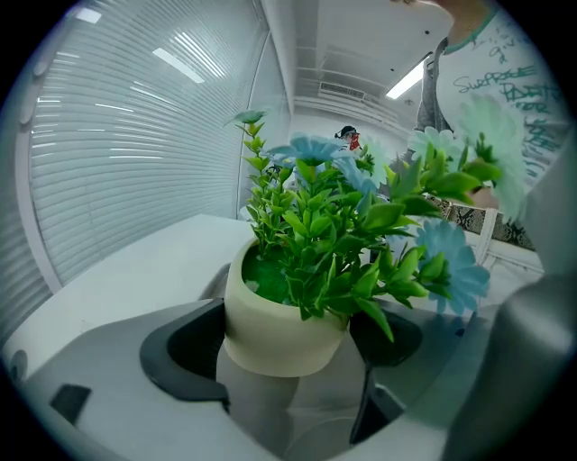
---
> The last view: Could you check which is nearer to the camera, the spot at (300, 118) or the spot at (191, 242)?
The spot at (191, 242).
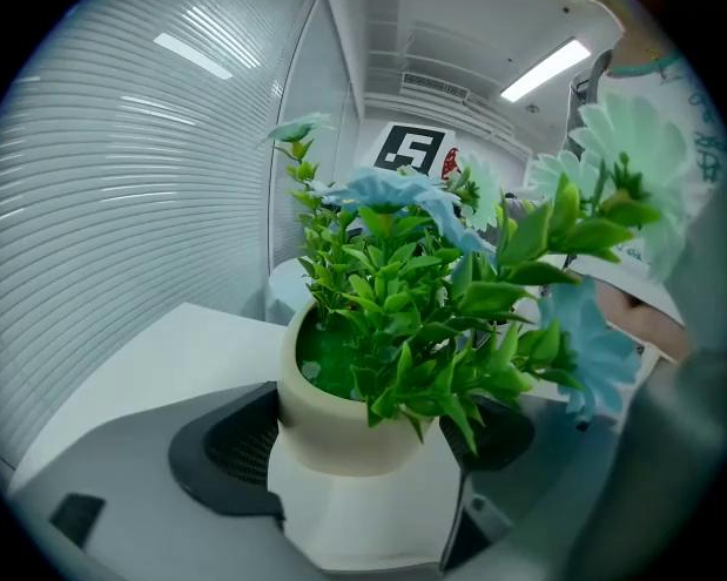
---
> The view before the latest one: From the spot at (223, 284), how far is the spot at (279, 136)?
Approx. 2.48 metres.
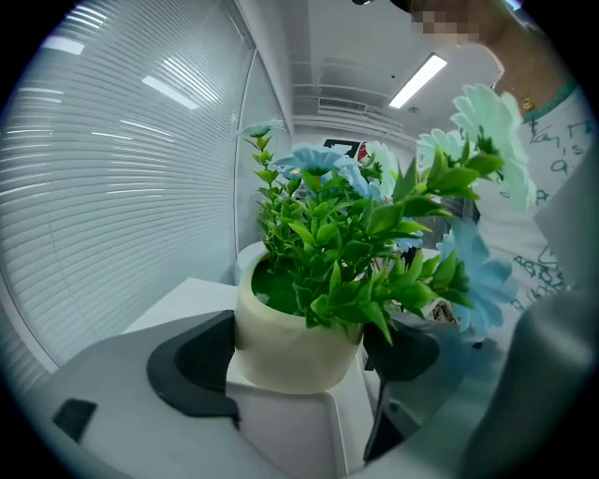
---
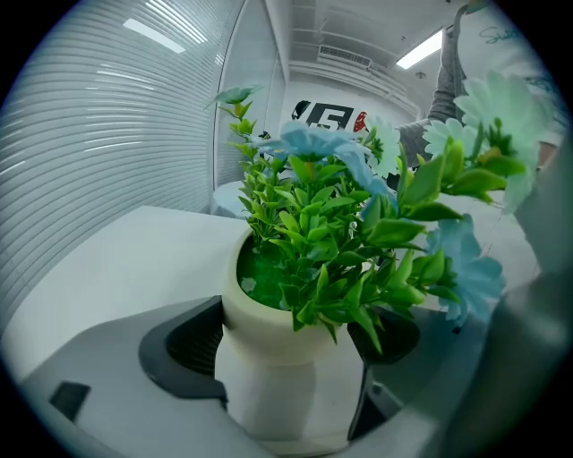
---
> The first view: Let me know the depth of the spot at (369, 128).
Approx. 2.58 metres.
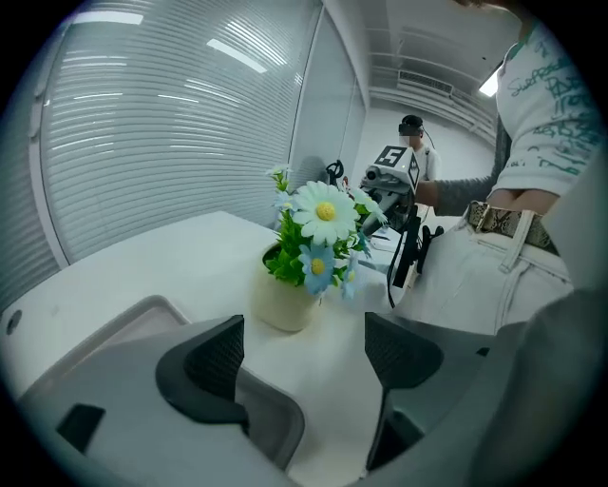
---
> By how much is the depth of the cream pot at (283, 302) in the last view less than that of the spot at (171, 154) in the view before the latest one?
0.27 metres.
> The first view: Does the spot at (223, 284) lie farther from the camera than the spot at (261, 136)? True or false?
False.
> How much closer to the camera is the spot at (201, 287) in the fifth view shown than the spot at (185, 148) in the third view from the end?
0.25 metres.
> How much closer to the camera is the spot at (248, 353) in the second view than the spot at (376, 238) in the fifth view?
0.40 metres.
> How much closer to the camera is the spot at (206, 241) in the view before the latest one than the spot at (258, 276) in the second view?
0.56 metres.
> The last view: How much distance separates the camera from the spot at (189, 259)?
Approx. 0.24 metres.
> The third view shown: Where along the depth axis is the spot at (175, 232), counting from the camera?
Approx. 0.49 metres.
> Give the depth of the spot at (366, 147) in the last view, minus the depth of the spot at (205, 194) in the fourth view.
1.65 metres.
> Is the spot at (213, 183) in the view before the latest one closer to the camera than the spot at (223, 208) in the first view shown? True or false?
True.
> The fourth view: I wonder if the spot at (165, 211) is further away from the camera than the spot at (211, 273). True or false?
True.
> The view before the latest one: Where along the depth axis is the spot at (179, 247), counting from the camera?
Approx. 0.19 metres.
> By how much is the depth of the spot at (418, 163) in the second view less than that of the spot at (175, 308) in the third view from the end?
0.19 metres.
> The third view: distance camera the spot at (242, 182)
Approx. 1.01 metres.
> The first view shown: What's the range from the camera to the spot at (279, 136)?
Approx. 2.01 metres.
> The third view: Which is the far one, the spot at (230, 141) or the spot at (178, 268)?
The spot at (230, 141).
